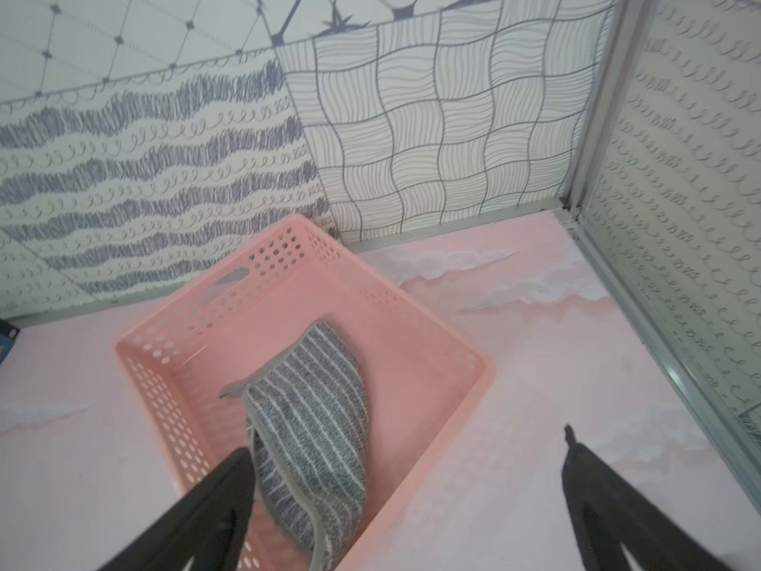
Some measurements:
Measured against the claw, the cloth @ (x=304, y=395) lies left.
The pink basket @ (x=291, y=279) lies to the gripper's left.
By my estimate, the pink basket is 49 cm from the camera.
Along the tool axis, the cloth sits beyond the tool tip by 20 cm.
